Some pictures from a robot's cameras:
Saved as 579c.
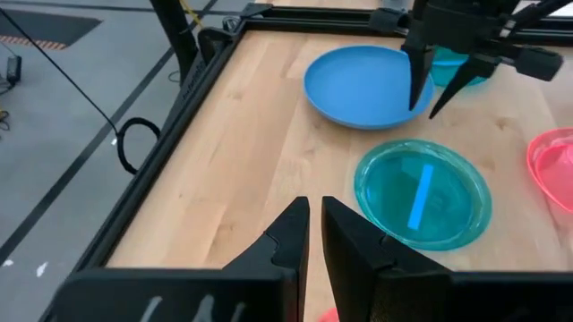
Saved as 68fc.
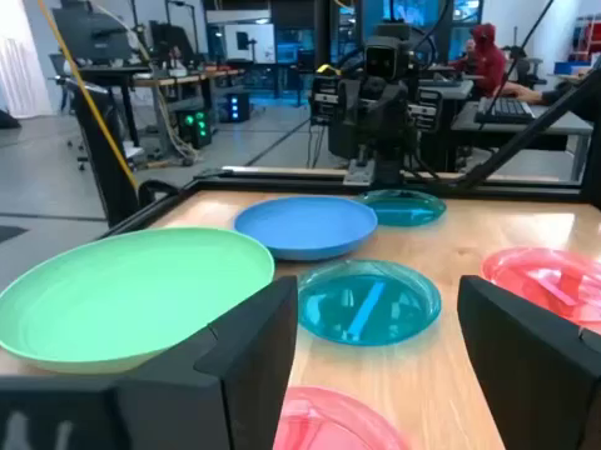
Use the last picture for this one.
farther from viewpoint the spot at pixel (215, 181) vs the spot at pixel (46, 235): the spot at pixel (46, 235)
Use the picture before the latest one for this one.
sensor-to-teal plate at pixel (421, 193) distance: 358 mm
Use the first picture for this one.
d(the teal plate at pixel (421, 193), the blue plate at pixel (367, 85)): 212 mm
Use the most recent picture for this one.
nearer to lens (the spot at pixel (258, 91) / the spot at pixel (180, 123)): the spot at pixel (180, 123)
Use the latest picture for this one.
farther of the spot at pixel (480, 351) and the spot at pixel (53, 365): the spot at pixel (53, 365)
